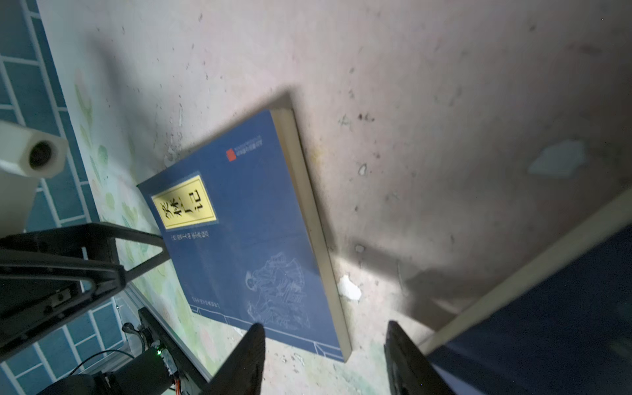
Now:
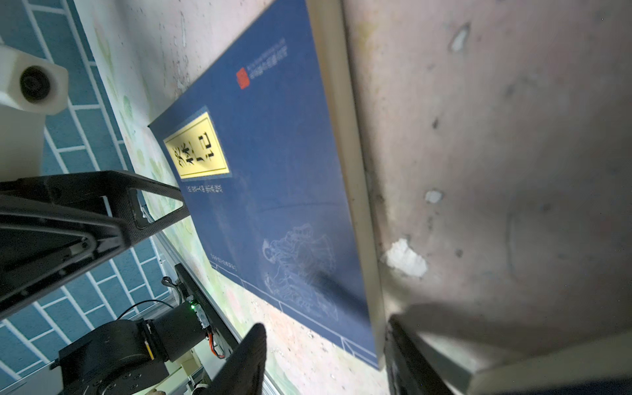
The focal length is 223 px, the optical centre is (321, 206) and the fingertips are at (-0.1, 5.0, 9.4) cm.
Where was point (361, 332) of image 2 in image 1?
[328, 331]
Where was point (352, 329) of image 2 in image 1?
[321, 331]
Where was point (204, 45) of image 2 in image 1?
[198, 130]
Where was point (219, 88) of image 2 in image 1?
[211, 160]
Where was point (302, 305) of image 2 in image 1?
[281, 323]
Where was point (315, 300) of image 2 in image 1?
[291, 314]
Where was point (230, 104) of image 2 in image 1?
[220, 171]
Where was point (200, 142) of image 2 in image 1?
[190, 197]
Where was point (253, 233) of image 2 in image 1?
[236, 268]
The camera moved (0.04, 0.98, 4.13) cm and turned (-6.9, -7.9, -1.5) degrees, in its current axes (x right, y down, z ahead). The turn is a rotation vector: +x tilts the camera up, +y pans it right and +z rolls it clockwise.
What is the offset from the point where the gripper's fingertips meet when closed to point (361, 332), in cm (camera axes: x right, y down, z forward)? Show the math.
In image 1: (328, 331)
Lens distortion: small, but non-square pixels can throw off triangulation
Depth: about 8.9 cm
Right of the camera: about 1.6 cm
Down from the camera: about 4.7 cm
Offset = (right, down, depth) - fingertips = (1.6, 4.7, 8.9) - (-0.1, 5.0, 9.4) = (1.7, -0.3, -0.5) cm
Is that point where the fingertips would close? yes
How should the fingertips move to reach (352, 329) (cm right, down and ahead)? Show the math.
In image 1: (321, 331)
Lens distortion: small, but non-square pixels can throw off triangulation
Depth: about 9.2 cm
Right of the camera: about 1.3 cm
Down from the camera: about 4.7 cm
Offset = (right, down, depth) - fingertips = (1.3, 4.7, 9.2) - (-0.1, 5.0, 9.4) = (1.4, -0.3, -0.2) cm
Is that point where the fingertips would close? yes
